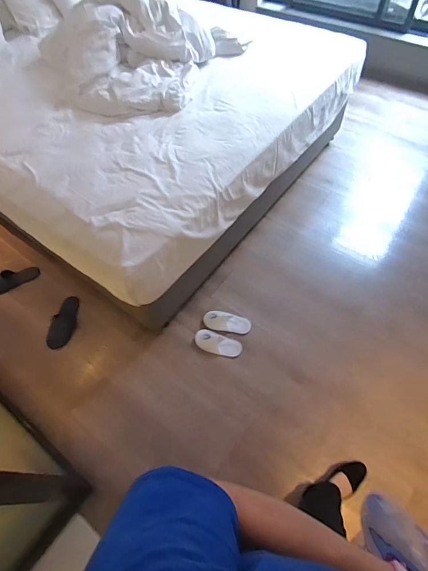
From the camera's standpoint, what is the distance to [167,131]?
142.0 cm

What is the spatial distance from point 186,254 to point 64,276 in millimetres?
799

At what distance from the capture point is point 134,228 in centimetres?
112.9

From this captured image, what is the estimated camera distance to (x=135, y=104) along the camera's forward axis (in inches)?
57.63

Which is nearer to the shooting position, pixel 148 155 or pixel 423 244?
pixel 148 155

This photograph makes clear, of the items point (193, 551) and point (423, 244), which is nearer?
point (193, 551)

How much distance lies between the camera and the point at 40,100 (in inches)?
65.49

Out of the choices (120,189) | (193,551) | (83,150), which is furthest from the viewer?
(83,150)

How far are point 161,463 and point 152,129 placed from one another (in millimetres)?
1353

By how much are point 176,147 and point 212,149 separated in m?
0.15

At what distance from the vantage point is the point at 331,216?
1985 millimetres

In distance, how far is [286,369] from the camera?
149.6 cm

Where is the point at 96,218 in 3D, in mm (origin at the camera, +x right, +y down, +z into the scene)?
(-410, -231, 1166)

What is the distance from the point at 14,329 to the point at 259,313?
1173 mm

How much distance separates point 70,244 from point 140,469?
2.924 feet

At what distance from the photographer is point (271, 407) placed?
140.8 centimetres

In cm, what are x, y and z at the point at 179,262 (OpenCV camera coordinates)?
(-13.5, -9.0, 131.3)

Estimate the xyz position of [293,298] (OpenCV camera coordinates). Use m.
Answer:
(0.398, 0.067, 1.689)

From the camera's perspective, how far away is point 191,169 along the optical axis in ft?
4.20

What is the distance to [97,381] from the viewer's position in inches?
56.70

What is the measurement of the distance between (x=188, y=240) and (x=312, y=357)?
779 mm

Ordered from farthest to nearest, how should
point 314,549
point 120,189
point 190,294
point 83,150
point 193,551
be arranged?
point 190,294, point 83,150, point 120,189, point 314,549, point 193,551
